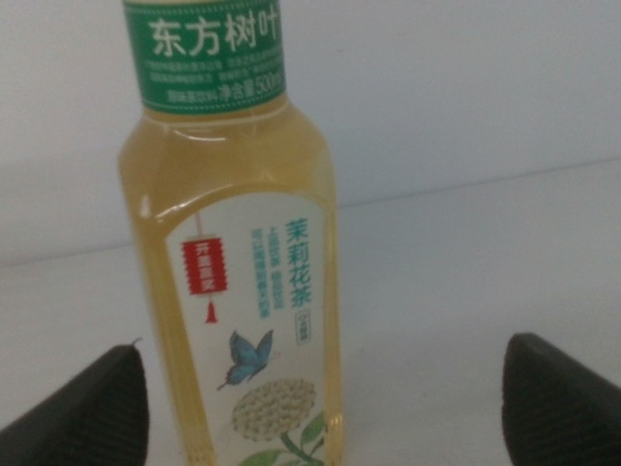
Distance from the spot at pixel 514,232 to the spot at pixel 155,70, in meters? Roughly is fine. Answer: About 0.28 m, straight-line.
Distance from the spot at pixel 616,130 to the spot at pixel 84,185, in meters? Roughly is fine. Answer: About 0.38 m, straight-line.
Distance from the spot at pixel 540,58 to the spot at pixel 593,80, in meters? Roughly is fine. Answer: About 0.05 m, straight-line.
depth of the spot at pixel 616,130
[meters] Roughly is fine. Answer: Around 0.44 m.
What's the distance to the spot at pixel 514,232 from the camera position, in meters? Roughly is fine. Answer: Roughly 0.37 m.
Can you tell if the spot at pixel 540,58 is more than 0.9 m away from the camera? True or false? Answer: False.
